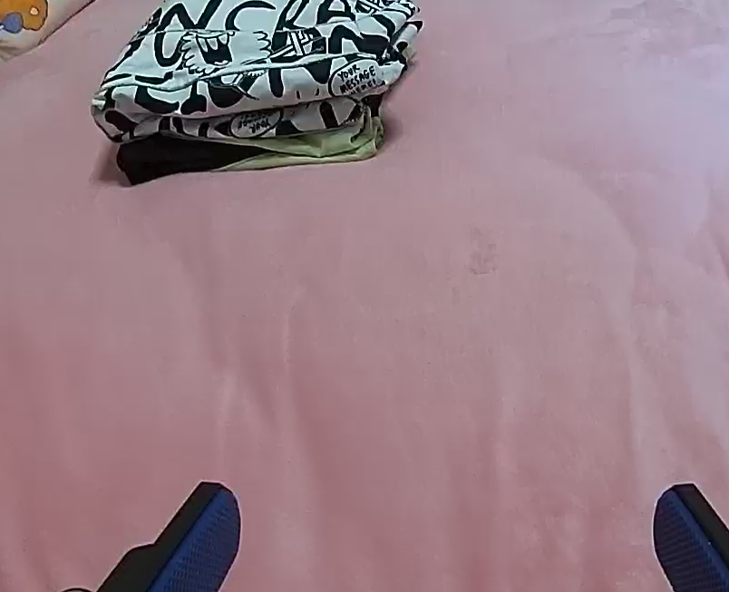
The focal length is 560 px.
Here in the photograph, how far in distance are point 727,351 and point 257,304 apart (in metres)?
0.32

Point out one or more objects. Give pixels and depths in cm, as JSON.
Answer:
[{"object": "pink bed", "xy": [444, 315], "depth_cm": 35.0}]

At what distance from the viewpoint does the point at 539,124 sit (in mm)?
505

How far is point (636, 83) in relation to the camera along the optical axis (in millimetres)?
581

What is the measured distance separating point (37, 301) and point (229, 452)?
0.23 meters

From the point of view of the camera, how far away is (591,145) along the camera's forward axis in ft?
1.57

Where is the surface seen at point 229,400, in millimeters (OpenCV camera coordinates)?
(-81, 61, 322)

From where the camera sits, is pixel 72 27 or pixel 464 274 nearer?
pixel 464 274

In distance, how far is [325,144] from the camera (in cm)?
46.7

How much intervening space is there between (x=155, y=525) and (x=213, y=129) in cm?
32.6

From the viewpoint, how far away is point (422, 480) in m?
0.28

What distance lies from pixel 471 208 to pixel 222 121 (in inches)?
8.93

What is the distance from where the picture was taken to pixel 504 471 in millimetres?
275

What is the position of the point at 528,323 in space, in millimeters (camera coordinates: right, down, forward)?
(103, 17, 340)

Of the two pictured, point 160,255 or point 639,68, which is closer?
point 160,255

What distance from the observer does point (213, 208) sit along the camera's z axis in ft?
1.46

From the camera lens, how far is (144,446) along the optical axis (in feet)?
1.01
